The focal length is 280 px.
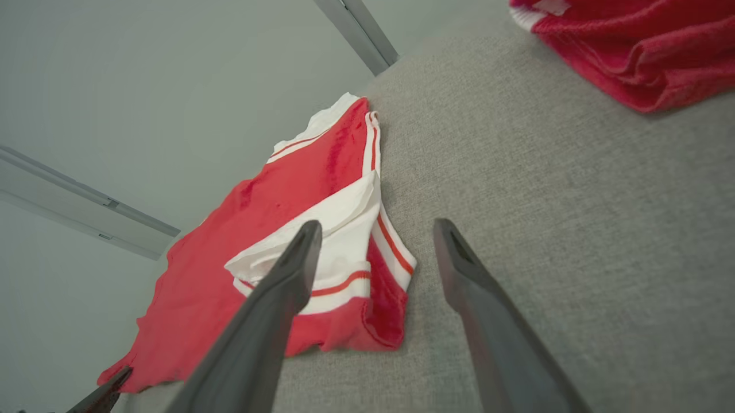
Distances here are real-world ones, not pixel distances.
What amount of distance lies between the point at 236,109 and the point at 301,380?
0.69 meters

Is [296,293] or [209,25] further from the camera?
[209,25]

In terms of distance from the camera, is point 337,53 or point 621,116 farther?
point 337,53

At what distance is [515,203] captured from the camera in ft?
0.43

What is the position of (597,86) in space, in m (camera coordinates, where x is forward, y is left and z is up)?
(0.133, -0.110, 0.057)

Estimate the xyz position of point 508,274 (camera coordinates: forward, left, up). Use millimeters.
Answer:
(118, -59, -30)

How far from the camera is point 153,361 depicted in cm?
29.1

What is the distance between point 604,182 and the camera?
11.2 centimetres

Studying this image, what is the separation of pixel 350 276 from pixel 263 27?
0.61 m

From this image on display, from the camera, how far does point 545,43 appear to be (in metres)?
0.17

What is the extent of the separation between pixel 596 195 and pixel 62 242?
119.3 cm

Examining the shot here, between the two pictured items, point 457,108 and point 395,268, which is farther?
point 457,108

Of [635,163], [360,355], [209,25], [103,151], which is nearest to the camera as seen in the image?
[635,163]

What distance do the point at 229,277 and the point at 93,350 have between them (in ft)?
2.83

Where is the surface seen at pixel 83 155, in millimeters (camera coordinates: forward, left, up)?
(772, 820, 140)

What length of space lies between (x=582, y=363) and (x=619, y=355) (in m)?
0.01

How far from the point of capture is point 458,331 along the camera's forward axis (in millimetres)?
119

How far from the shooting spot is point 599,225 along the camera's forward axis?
10.6 centimetres

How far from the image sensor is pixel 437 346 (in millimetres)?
122

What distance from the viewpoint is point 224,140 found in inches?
29.60

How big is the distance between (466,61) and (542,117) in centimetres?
9.8

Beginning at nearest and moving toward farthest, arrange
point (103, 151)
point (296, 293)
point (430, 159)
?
point (296, 293)
point (430, 159)
point (103, 151)

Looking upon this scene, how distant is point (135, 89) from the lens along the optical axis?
64.2 cm
